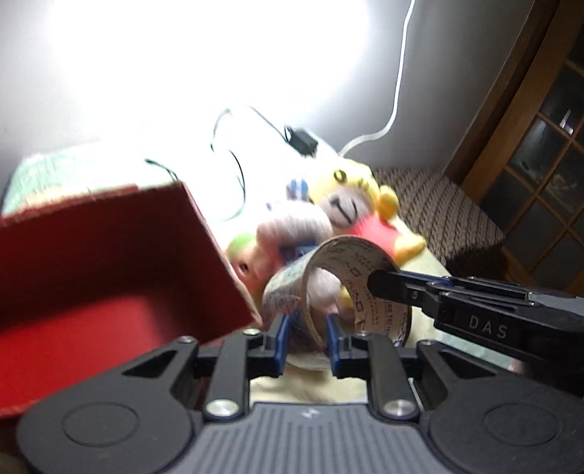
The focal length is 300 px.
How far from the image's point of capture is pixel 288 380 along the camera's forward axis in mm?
316

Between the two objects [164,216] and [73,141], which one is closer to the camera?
[164,216]

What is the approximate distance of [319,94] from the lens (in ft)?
2.532

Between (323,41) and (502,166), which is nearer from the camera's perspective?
(323,41)

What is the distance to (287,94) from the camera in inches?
28.58

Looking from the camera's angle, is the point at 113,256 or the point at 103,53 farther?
the point at 103,53

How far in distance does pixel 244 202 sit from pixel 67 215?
1.054ft

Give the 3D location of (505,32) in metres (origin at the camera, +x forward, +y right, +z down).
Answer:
(0.834, 0.903, -0.913)

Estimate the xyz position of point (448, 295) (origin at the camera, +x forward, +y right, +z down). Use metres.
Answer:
(0.139, 0.080, 0.030)

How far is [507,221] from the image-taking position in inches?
51.69

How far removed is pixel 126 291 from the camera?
0.334m

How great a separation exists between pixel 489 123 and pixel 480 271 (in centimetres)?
75.6

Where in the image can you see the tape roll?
(340,290)

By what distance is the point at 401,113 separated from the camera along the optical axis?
982 mm

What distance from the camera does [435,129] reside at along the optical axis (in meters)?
1.142

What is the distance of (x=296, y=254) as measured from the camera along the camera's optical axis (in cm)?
30.9

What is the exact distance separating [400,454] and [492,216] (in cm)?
171.4

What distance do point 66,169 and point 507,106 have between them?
1777 millimetres
